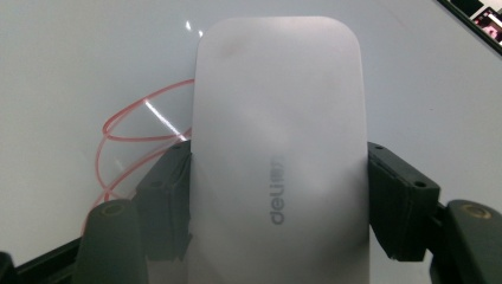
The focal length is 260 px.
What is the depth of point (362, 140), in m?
0.086
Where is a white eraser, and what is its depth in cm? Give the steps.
Location: (280, 227)
Edge pixels: (192, 150), (366, 150)
Apparent size = 366 - 192 = 174 px
Physical size: about 5.8 cm
Depth = focal length * physical size / apparent size = 260 * 5.8 / 174 = 8.7 cm
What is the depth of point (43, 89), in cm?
12.2
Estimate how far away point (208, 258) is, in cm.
8.4
